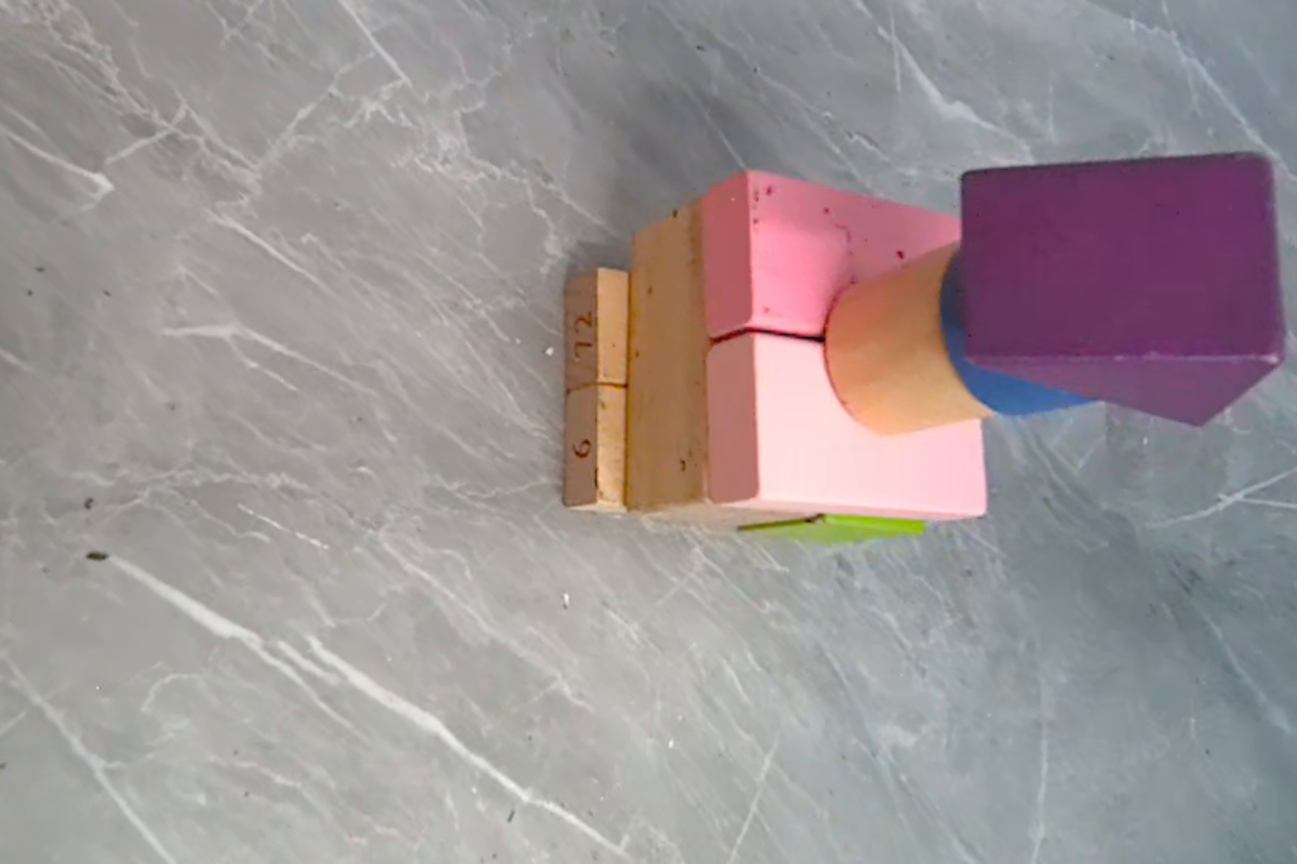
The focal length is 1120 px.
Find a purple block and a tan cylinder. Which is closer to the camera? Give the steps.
Purple block: pixel (1122, 267), depth ≈ 16.2 cm
Tan cylinder: pixel (889, 364), depth ≈ 20.2 cm
Comparison: 16.2 < 20.2
Answer: purple block
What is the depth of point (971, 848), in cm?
29.7
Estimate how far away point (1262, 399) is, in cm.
39.3
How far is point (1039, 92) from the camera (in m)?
0.358
